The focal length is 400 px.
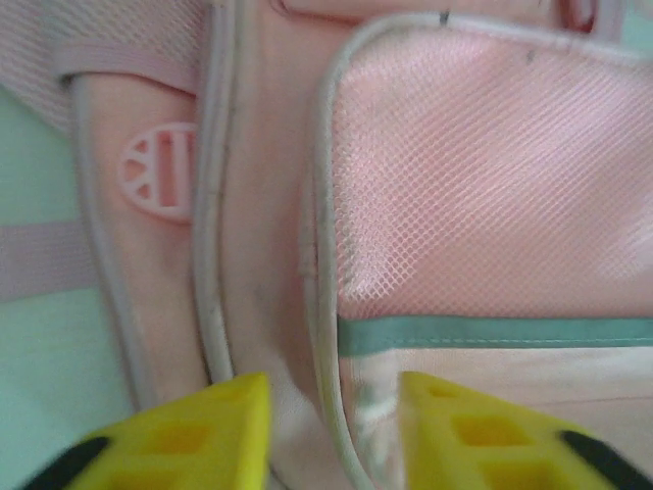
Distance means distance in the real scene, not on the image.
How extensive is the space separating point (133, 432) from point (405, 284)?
7.4 cm

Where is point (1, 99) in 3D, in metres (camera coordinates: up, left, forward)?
(0.053, 0.118, 0.145)

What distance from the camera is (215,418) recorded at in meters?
0.070

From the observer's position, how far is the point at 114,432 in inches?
2.61

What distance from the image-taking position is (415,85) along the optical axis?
0.119 m

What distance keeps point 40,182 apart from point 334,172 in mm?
114

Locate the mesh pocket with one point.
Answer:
(490, 184)

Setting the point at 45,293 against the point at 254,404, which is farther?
the point at 45,293

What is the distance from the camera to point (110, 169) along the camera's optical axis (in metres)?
0.124

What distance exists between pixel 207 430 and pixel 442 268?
7.7 cm

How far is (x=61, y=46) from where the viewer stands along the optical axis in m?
0.120

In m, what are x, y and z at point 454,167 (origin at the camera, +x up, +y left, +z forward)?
(0.023, -0.039, 0.121)

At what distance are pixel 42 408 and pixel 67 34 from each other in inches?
4.94

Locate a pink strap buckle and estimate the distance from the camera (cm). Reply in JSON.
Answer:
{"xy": [154, 169], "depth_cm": 12.8}

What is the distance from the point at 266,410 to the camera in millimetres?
91

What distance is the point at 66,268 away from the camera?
146mm

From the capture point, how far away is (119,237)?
4.83 inches

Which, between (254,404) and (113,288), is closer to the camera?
(254,404)
